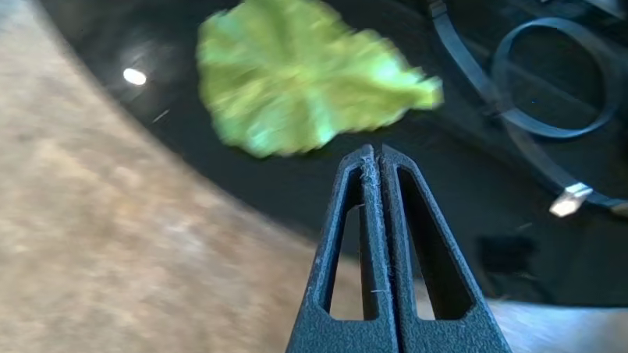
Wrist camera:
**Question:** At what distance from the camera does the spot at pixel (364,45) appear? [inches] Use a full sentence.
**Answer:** Along the camera's viewing axis, the spot at pixel (364,45) is 14.3 in out.

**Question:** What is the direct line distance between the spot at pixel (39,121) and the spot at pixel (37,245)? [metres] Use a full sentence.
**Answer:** distance from the spot at pixel (39,121) to the spot at pixel (37,245) is roughly 0.190 m

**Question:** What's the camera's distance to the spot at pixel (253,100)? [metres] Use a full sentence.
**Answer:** From the lens, the spot at pixel (253,100) is about 0.348 m away.

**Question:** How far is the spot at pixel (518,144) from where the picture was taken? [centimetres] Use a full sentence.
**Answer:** The depth of the spot at pixel (518,144) is 35.4 cm.

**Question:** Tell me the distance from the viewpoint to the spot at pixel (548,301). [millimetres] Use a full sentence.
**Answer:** Seen from the camera, the spot at pixel (548,301) lies at a depth of 330 mm.

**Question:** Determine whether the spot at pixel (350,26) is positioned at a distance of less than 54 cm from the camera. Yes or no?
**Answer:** Yes.

